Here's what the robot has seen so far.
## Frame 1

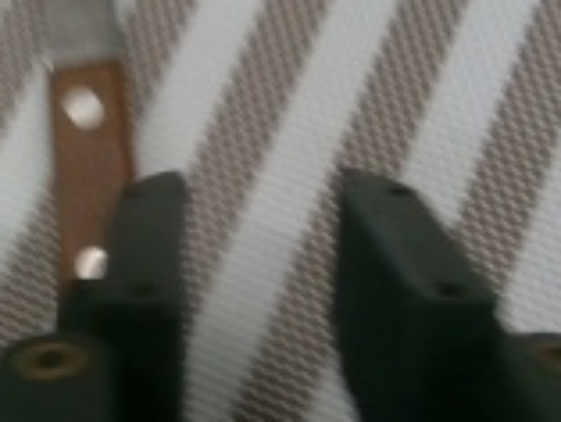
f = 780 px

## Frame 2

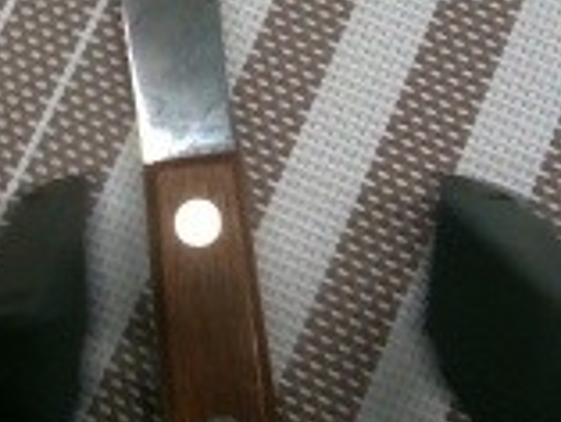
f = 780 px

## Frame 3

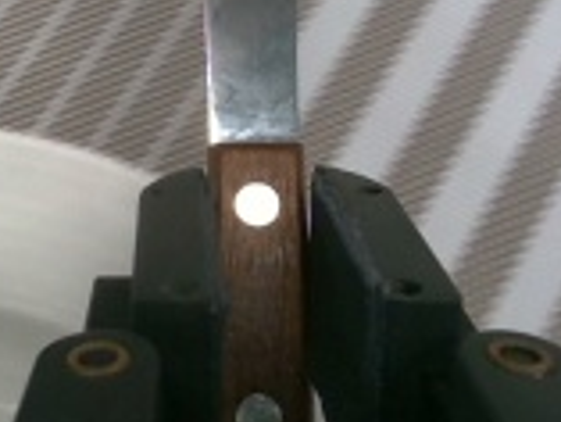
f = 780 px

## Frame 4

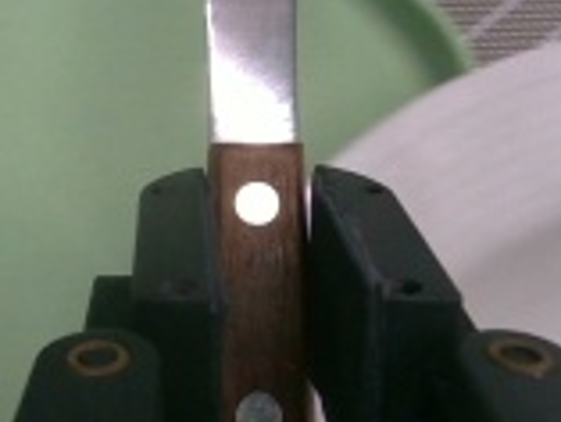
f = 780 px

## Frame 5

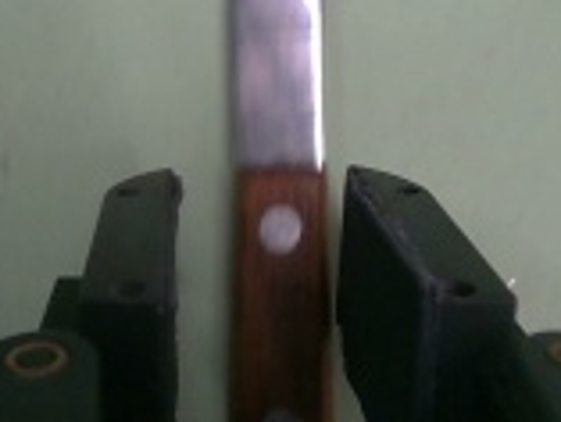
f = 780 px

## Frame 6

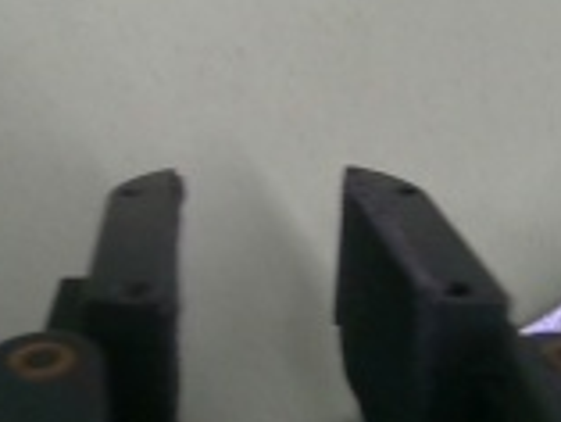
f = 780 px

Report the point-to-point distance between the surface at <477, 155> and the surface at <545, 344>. 6.9 cm
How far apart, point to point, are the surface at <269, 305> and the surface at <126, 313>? 6.6 cm
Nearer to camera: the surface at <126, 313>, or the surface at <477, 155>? The surface at <126, 313>
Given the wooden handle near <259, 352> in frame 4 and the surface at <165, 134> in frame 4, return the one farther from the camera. The surface at <165, 134> in frame 4
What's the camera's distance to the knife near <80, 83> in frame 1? 12.8 cm
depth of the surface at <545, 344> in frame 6 7.6 cm
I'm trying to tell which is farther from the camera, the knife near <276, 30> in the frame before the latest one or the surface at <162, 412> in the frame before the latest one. The knife near <276, 30> in the frame before the latest one
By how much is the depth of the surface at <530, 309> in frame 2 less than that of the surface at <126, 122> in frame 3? 9.7 cm
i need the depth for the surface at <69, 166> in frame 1 12.5 cm
